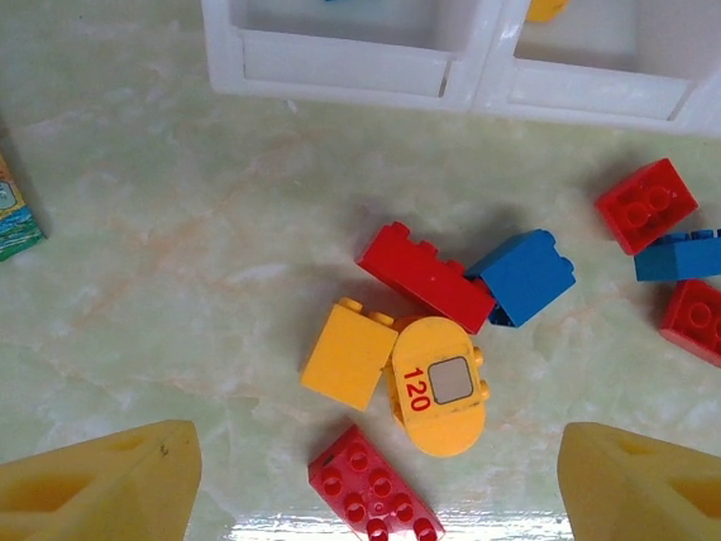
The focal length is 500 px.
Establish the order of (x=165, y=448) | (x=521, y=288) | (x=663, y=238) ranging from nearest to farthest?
(x=165, y=448)
(x=521, y=288)
(x=663, y=238)

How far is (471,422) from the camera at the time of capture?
22.6cm

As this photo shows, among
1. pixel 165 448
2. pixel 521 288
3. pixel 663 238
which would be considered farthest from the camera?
pixel 663 238

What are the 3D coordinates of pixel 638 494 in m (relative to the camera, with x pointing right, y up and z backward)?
(0.038, -0.031, -0.067)

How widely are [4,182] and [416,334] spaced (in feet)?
0.64

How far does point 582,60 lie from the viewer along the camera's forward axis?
274mm

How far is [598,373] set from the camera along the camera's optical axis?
269mm

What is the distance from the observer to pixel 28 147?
0.777 feet

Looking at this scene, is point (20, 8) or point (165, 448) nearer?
point (165, 448)

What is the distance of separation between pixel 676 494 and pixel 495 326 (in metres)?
0.20

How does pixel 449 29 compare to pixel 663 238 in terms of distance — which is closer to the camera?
pixel 449 29

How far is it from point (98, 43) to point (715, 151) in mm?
345

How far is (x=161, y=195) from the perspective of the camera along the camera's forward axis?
24.4 centimetres

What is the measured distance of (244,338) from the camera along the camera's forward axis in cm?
24.6

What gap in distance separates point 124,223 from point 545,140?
224 millimetres

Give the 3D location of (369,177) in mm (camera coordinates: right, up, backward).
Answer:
(5, 48, -258)

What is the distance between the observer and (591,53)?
0.28m

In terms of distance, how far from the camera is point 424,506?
0.24 meters

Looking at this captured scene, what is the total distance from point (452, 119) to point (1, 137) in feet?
0.73

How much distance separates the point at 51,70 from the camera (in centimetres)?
24.0

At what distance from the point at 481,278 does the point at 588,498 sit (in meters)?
0.15

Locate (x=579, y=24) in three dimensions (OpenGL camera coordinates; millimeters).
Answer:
(125, 140, -275)
